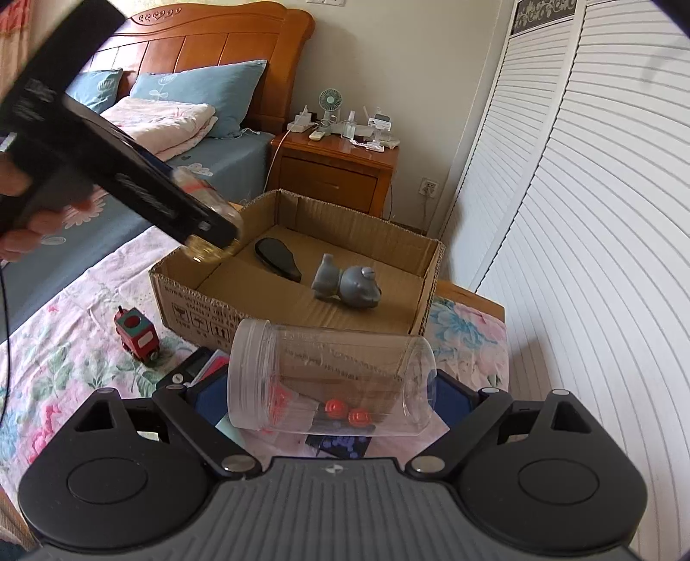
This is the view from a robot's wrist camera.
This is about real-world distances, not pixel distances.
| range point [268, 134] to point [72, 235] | 908 millimetres. |
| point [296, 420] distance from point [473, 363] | 298 millimetres. |
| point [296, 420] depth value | 111 millimetres. |
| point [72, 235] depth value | 527 millimetres. |
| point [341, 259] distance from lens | 443 millimetres. |
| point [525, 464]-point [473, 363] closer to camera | Point [525, 464]. |
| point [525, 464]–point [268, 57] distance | 1490 millimetres. |
